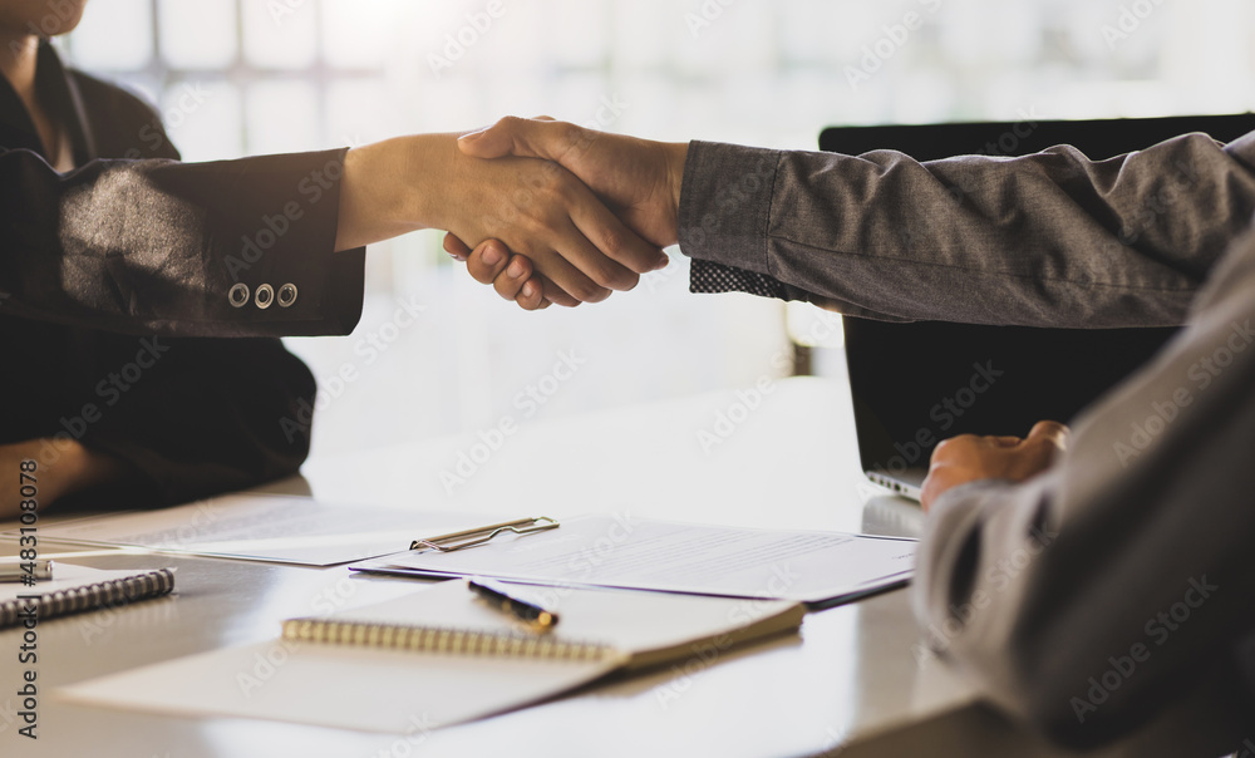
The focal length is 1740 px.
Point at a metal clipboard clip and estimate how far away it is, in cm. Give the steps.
Pixel: (485, 533)
Opposite edges: (409, 547), (556, 521)
Size in the image = sqrt((556 - 409)^2 + (547 - 521)^2) = 149 px
Physical size ≈ 9.5 cm
Distance = focal length * physical size / size in the image = 1740 * 9.5 / 149 = 110.9 cm
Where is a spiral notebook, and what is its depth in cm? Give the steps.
Pixel: (441, 656)
Opposite edges: (64, 697), (802, 611)
Size in the image = sqrt((802 - 64)^2 + (697 - 611)^2) = 743 px
Physical size ≈ 35.9 cm
Distance = focal length * physical size / size in the image = 1740 * 35.9 / 743 = 84.1 cm
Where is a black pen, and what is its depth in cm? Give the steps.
Pixel: (512, 604)
Opposite edges: (467, 580), (556, 625)
Size in the image = sqrt((556 - 467)^2 + (625 - 580)^2) = 100 px
Physical size ≈ 5.1 cm
Distance = focal length * physical size / size in the image = 1740 * 5.1 / 100 = 88.7 cm
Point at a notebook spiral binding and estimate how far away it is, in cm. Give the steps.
Pixel: (442, 639)
Opposite edges: (284, 629), (618, 654)
Size in the image = sqrt((618 - 284)^2 + (654 - 629)^2) = 335 px
Physical size ≈ 16.5 cm
Distance = focal length * physical size / size in the image = 1740 * 16.5 / 335 = 85.7 cm
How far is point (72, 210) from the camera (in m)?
1.301
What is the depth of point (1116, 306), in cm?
120.6
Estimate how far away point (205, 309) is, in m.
1.307
